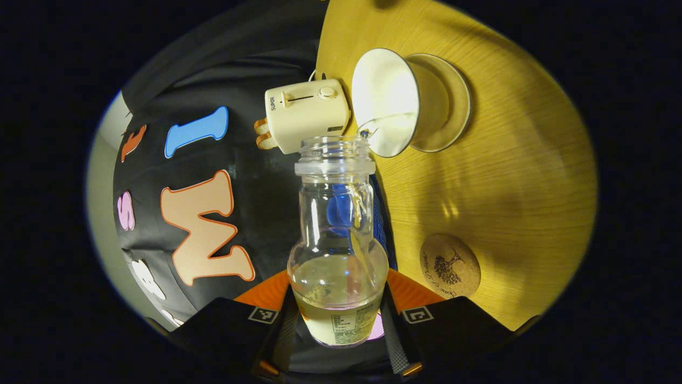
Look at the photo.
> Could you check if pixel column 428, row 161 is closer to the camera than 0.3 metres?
Yes.
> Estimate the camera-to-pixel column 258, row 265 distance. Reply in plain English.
I'd estimate 0.411 metres.
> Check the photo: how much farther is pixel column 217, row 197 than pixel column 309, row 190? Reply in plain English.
Just about 0.304 metres.
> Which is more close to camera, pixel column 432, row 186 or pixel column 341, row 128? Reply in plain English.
Pixel column 432, row 186 is closer.
